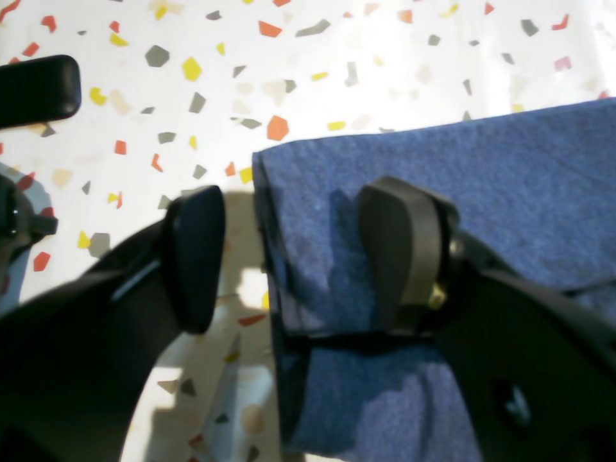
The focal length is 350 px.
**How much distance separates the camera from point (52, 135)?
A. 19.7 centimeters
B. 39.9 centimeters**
A.

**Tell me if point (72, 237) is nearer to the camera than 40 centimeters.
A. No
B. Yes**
B.

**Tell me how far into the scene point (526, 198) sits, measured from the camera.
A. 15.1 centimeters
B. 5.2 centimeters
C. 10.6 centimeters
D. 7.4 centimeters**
A.

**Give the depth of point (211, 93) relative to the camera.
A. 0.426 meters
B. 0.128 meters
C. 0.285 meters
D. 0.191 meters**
D.

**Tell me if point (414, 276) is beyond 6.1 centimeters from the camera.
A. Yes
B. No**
A.

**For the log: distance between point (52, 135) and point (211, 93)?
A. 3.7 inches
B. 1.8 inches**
A.

